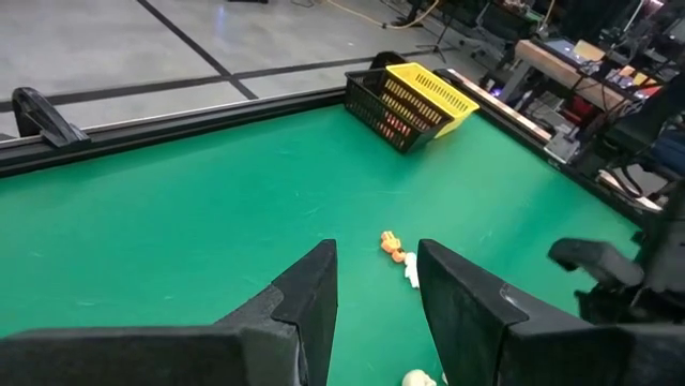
1. Distance between end-effector fingertips and the black basket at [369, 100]?
42.4 cm
